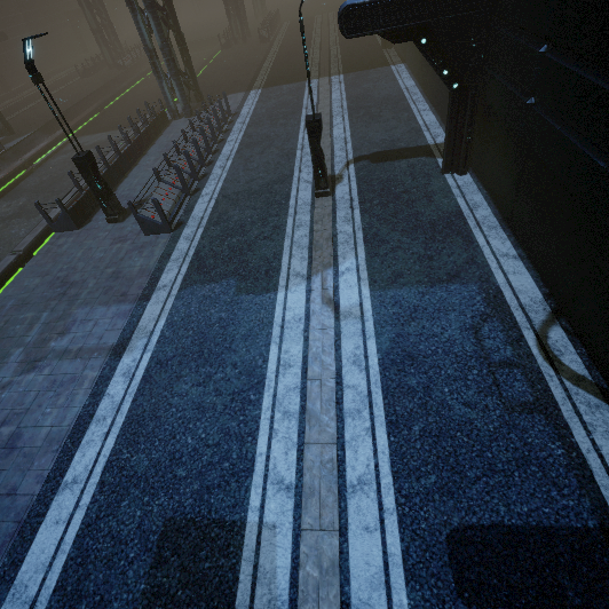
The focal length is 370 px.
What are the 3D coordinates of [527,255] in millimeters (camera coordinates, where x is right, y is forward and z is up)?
(5198, 8655, 1165)

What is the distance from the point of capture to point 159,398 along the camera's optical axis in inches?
296

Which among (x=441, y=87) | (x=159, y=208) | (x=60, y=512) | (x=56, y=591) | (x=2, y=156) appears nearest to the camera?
(x=56, y=591)

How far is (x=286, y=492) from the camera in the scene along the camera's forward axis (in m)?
5.96

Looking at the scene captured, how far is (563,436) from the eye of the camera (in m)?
5.90

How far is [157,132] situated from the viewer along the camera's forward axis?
1903cm

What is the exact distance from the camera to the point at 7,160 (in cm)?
2177

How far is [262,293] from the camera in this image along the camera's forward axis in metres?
9.19

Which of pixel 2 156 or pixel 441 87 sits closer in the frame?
pixel 441 87

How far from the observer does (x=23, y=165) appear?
21.2m

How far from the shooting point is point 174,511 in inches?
237

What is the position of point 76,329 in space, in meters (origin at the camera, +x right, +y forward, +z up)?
(-5.92, 9.38, -0.61)

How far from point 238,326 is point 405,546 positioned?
5208 millimetres

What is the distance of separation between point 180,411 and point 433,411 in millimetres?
4714

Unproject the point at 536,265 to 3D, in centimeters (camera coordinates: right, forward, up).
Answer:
(514, 823, 90)

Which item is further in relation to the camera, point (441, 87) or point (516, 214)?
point (441, 87)

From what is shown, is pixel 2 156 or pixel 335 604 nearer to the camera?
pixel 335 604

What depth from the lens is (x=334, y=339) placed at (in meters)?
7.88

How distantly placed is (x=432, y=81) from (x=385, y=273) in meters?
11.5

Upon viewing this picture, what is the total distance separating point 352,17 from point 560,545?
11.0 metres

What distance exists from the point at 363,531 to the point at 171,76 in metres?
22.0

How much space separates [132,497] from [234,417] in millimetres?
2050

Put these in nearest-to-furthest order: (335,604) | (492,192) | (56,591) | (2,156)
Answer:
(335,604) → (56,591) → (492,192) → (2,156)
